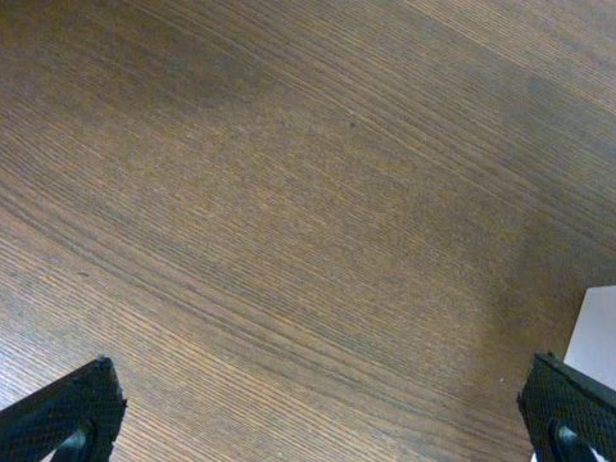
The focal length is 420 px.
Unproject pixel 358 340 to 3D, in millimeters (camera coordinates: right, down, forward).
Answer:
(31, 68, 256)

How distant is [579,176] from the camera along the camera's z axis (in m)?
0.29

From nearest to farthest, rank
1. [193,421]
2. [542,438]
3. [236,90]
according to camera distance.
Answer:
1. [542,438]
2. [193,421]
3. [236,90]

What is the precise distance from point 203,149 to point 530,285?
0.23 meters

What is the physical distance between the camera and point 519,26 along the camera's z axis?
1.027 feet

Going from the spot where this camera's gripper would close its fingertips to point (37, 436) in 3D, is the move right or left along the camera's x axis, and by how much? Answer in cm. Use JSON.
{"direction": "left", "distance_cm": 4.8}

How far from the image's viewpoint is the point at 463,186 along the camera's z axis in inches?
11.09

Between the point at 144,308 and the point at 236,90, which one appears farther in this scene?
the point at 236,90

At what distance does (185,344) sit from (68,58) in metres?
0.21

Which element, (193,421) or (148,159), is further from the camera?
(148,159)

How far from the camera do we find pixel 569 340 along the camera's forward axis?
264mm

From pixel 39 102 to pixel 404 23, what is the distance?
25.8 centimetres

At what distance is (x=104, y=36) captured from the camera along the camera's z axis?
0.29 meters

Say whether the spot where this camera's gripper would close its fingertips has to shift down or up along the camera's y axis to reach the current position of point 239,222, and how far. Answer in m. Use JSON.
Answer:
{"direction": "up", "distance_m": 0.039}

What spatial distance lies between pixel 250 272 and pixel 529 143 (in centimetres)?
21.6

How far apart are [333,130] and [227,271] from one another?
0.386ft

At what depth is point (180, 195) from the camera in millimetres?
268

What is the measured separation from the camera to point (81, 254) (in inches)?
10.10

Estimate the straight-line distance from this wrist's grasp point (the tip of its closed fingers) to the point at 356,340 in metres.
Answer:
0.17

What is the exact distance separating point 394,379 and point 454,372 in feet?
0.13

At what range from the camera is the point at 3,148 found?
0.27m

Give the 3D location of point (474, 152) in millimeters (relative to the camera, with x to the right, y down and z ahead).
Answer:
(117, -56, 288)

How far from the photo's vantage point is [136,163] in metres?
0.27

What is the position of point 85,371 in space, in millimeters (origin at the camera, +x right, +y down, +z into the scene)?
(-45, 29, 86)

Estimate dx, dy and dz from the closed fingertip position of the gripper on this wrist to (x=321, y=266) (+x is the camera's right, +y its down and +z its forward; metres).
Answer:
(0.006, -0.012, 0.169)

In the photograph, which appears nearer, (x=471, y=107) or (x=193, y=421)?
(x=193, y=421)

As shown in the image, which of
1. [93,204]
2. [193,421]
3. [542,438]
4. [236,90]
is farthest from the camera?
[236,90]
